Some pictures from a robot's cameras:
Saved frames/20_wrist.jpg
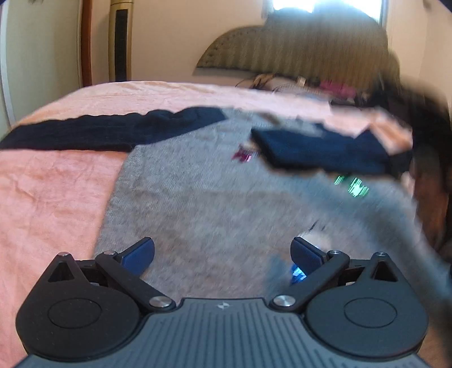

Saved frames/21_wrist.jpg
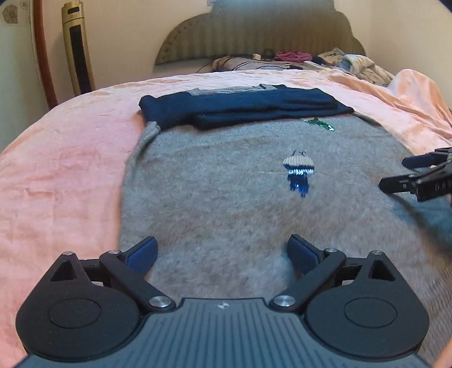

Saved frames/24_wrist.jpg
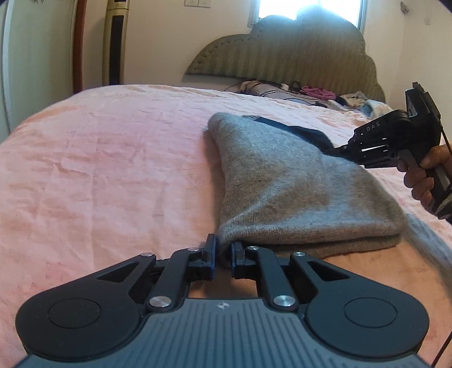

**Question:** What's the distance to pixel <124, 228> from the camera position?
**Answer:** 15.6cm.

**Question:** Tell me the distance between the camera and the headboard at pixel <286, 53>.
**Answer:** 121.6cm.

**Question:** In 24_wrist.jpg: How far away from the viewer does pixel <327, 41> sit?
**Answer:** 118.2cm.

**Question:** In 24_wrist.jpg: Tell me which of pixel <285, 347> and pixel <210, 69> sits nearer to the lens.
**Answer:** Pixel <285, 347>.

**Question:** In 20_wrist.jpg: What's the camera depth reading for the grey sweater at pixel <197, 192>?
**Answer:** 20.3cm.

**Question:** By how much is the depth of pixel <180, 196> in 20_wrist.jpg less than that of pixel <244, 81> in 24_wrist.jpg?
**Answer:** 110.0cm.

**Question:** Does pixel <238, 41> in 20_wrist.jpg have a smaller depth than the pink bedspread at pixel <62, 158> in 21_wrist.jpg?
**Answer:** No.

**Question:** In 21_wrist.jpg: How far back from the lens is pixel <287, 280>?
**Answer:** 12.1cm.

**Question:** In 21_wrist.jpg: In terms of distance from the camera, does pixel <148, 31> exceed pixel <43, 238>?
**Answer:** Yes.

